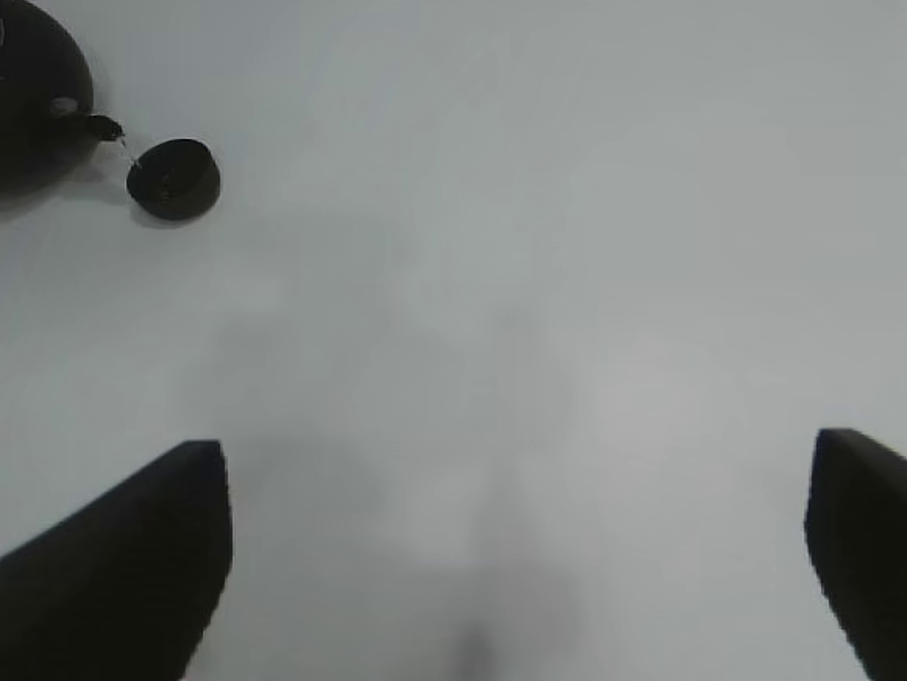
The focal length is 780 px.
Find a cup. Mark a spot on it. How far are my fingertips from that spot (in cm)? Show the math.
Where the fingertips would meet: at (501, 482), depth ≈ 12.0 cm
Cup: at (174, 178), depth ≈ 42.4 cm
Forward = object depth − fingertip depth = 42.4 − 12.0 = 30.4 cm
Right of the fingertips ≈ -17.6 cm
Down from the fingertips ≈ -8.6 cm
Straight-line distance = √(forward² + right² + down²) = √(30.4² + (-17.6)² + (-8.6)²) = 36.2 cm
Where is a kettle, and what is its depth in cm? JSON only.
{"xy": [39, 88], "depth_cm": 41.1}
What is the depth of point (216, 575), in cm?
11.5
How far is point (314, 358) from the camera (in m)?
0.38
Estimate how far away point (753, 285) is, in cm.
39.1
